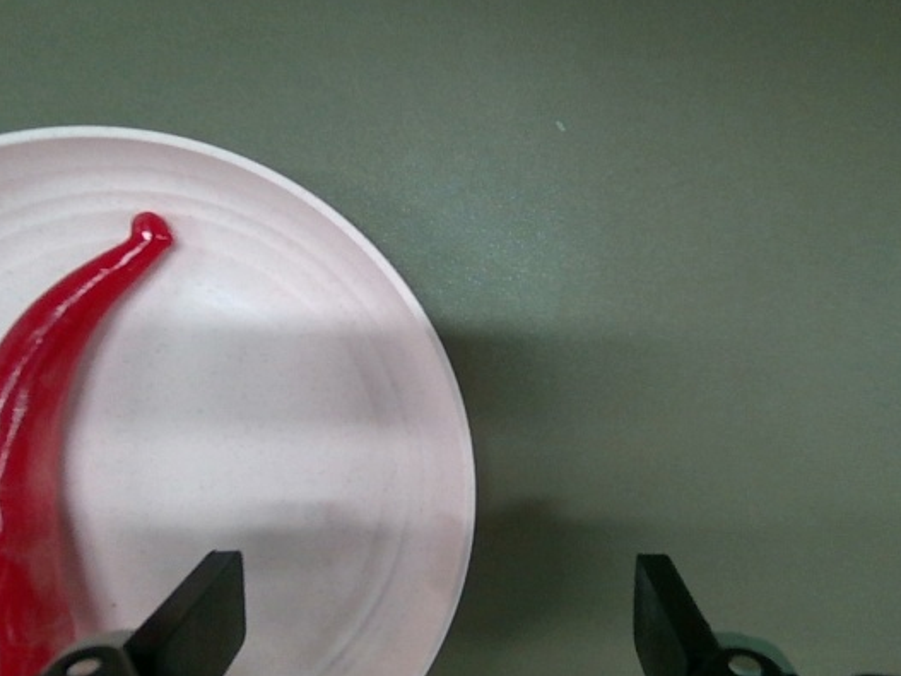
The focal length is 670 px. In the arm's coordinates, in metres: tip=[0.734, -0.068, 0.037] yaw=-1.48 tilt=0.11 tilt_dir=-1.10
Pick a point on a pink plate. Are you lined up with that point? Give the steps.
Pink plate: at (267, 411)
Spot straight below the gripper: (439, 531)
Offset right in the picture ≈ -0.050 m
Offset up in the picture ≈ 0.034 m
Picture right, in the arm's axes = (cos(yaw), sin(yaw)) = (cos(-1.48), sin(-1.48)) = (0.091, -0.996)
Picture up, in the arm's axes = (-sin(yaw), cos(yaw)) = (0.996, 0.091)
Move = offset right * picture right + offset up * picture up = -0.050 * (0.091, -0.996) + 0.034 * (0.996, 0.091) = (0.029, 0.053) m
Target = tip + move = (0.734, -0.068) + (0.029, 0.053) = (0.763, -0.015) m
Length of the move = sqrt(0.029^2 + 0.053^2) = 0.060 m
Lined up (within 0.02 m)? 0.060 >= 0.02, so no
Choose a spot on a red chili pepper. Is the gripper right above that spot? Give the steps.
Red chili pepper: at (2, 615)
Spot straight below the gripper: (439, 531)
Offset right in the picture ≈ -0.113 m
Offset up in the picture ≈ -0.012 m
Picture right, in the arm's axes = (cos(yaw), sin(yaw)) = (cos(-1.48), sin(-1.48)) = (0.091, -0.996)
Picture up, in the arm's axes = (-sin(yaw), cos(yaw)) = (0.996, 0.091)
Move = offset right * picture right + offset up * picture up = -0.113 * (0.091, -0.996) + (-0.012) * (0.996, 0.091) = (-0.022, 0.111) m
Target = tip + move = (0.734, -0.068) + (-0.022, 0.111) = (0.712, 0.043) m
Length of the move = sqrt((-0.022)^2 + 0.111^2) = 0.113 m
Lined up (within 0.02 m)? 0.113 >= 0.02, so no
